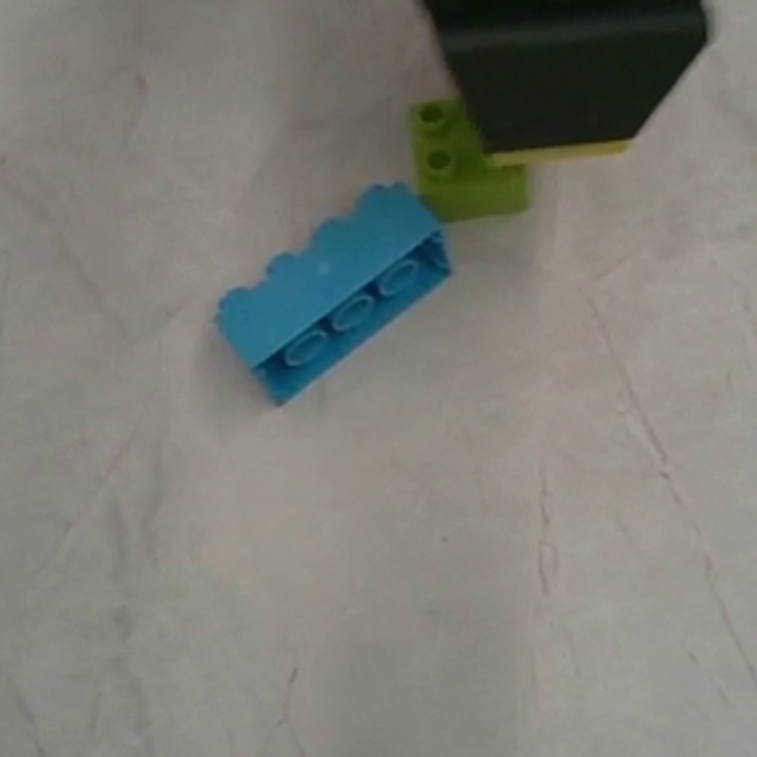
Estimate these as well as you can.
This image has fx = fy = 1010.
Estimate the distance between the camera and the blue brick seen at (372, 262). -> Roughly 0.266 meters.
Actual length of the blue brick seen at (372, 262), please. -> Around 0.063 meters long.
